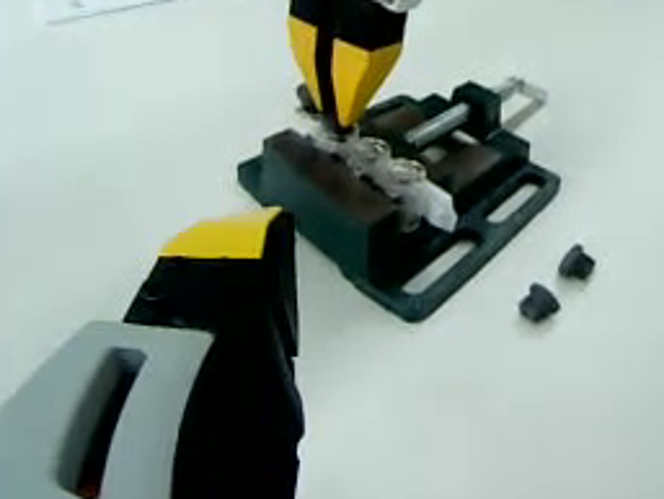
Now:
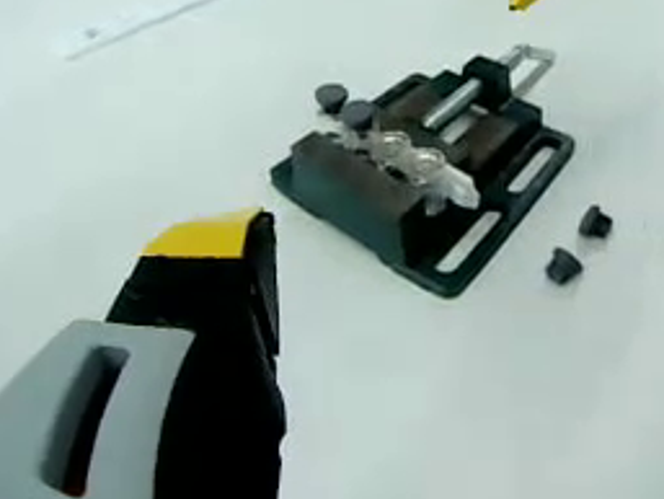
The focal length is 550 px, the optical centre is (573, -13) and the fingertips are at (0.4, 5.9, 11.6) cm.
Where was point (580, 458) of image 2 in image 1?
out of view
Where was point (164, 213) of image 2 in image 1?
[132, 191]
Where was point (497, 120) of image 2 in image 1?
[482, 148]
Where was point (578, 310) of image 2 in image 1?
[553, 345]
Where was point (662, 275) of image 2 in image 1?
[644, 317]
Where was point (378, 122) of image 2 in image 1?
[358, 129]
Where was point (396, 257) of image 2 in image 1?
[360, 272]
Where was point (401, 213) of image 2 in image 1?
[371, 224]
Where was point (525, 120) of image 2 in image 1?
[512, 153]
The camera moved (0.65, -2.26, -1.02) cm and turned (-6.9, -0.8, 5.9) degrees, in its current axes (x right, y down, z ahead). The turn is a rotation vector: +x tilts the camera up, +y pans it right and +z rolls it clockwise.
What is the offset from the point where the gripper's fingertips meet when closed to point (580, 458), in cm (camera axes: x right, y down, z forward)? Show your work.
In image 1: out of view, so can't triangulate
Depth by eye ≈ 16.1 cm
Right of the camera ≈ 0.3 cm
Down from the camera ≈ 19.1 cm
From the fingertips = (right, down, depth) - fingertips = (0.3, 19.1, 16.1) - (0.4, 5.9, 11.6) = (-0.1, 13.2, 4.5) cm
Is that point where the fingertips would close? no
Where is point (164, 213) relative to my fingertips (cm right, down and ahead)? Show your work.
In image 1: (132, 191)
Lens distortion: too large to triangulate
Depth by eye ≈ 22.7 cm
Right of the camera ≈ -23.2 cm
Down from the camera ≈ 12.8 cm
From the fingertips = (right, down, depth) - fingertips = (-23.2, 12.8, 22.7) - (0.4, 5.9, 11.6) = (-23.6, 6.9, 11.1) cm
Is that point where the fingertips would close? no
